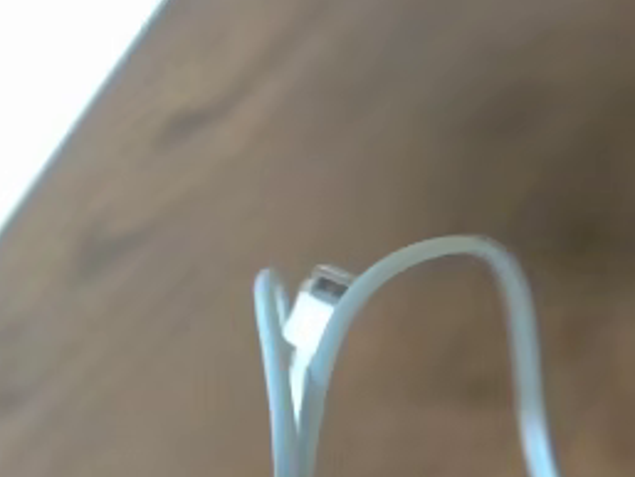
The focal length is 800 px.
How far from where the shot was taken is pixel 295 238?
323 millimetres

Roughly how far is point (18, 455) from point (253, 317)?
0.154 meters

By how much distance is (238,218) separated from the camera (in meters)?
0.344

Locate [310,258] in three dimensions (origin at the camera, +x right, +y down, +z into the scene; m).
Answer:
(-0.003, 0.008, 0.316)

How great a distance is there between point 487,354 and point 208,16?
0.223 m

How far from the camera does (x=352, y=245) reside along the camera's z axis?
30.6 cm

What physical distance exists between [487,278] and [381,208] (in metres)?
0.052

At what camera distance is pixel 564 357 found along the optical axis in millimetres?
250

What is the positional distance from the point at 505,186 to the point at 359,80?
8.2cm

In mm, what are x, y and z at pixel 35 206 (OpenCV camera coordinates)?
(-154, -17, 430)

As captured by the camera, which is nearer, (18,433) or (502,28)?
(502,28)

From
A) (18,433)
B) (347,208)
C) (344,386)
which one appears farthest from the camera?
(18,433)

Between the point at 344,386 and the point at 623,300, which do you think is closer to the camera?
the point at 623,300

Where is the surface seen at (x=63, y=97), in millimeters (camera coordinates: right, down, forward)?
(-137, -75, 428)

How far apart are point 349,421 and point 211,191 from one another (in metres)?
0.127

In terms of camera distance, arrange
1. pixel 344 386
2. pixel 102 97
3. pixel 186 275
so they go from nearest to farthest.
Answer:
pixel 344 386
pixel 186 275
pixel 102 97

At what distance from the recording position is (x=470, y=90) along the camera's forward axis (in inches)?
11.73

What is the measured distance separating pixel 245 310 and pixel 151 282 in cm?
6.0

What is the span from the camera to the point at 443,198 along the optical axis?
0.952ft

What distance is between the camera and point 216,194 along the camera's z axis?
356mm

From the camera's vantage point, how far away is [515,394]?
25.4 cm

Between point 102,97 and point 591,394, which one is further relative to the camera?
point 102,97

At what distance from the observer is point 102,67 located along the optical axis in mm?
430
